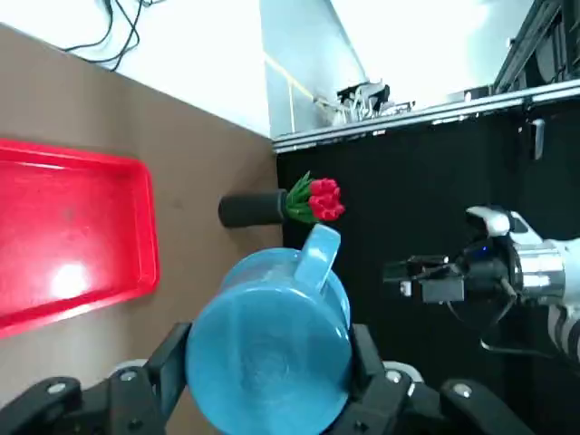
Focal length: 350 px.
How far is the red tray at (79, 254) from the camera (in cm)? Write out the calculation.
Real size ≈ 26.3 cm
Opposite edges: (79, 150), (79, 313)
Apparent size = 313 - 150 = 163 px
Depth = focal length * real size / apparent size = 350 * 26.3 / 163 = 56.5 cm
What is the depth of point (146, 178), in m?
0.704
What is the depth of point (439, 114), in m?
1.137
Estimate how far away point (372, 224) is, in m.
1.242
